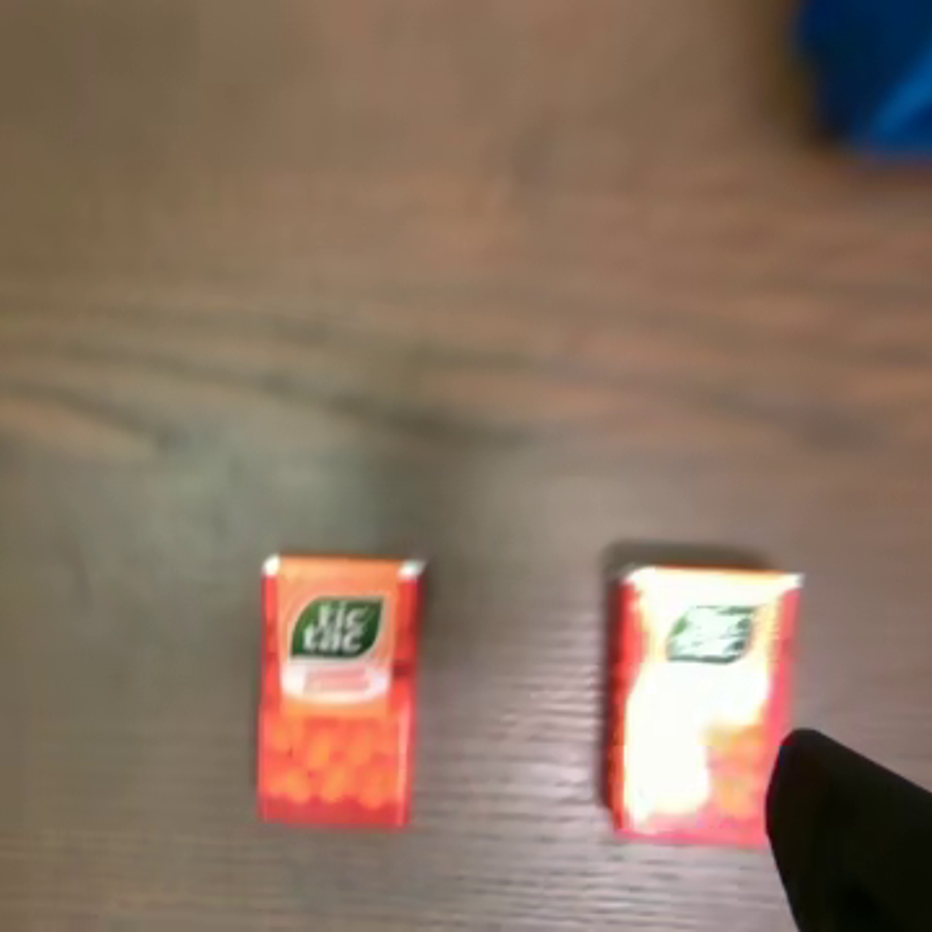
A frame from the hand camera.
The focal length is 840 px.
To grasp the orange box seen at 340,599, what opening width is needed? Answer in a sentence.
Answer: In reality, the orange box seen at 340,599 is 3.5 cm wide.
Please, the length of the orange box seen at 340,599? Answer in a sentence.
Answer: At full length, the orange box seen at 340,599 measures close to 6.3 cm.
I'd like the distance from the camera to the orange box seen at 340,599. Answer in a sentence.
Answer: From where the picture was taken, the orange box seen at 340,599 is about 19.3 cm away.
